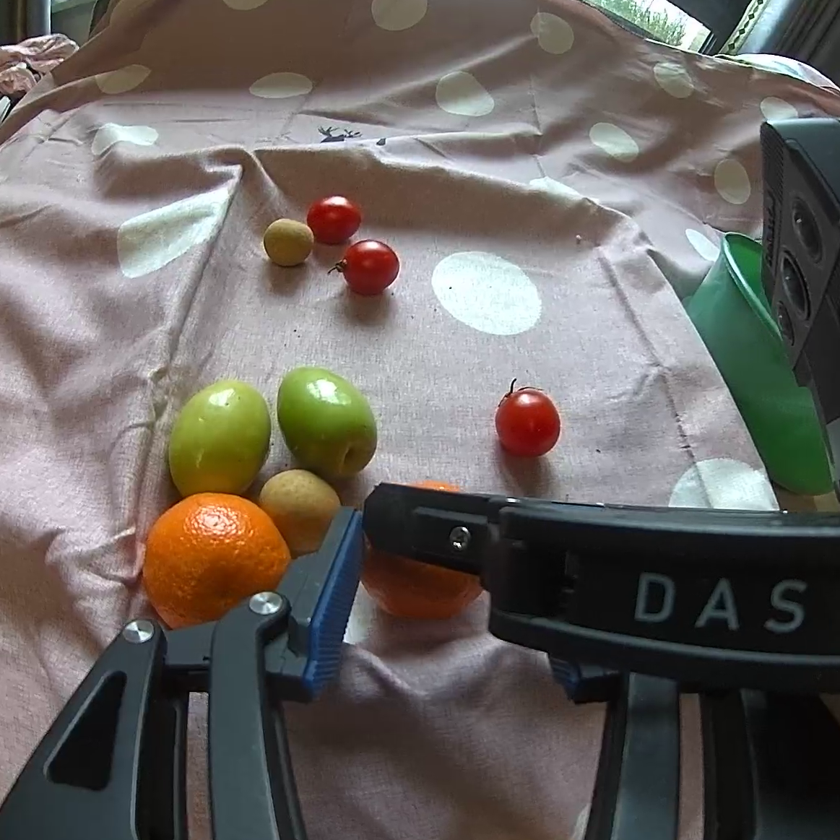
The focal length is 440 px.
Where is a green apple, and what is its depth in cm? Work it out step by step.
Pixel: (325, 417)
Edges: (305, 367), (348, 476)
Span in pixels = √((348 - 305)² + (476 - 367)²) = 117 px
Actual span ≈ 4.2 cm
Distance from the camera = focal length · actual span / span in pixels = 440 · 4.2 / 117 = 15.8 cm
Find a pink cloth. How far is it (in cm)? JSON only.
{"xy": [554, 169], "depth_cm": 38.8}
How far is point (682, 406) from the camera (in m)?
0.22
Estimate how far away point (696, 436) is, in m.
0.21
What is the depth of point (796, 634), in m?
0.03
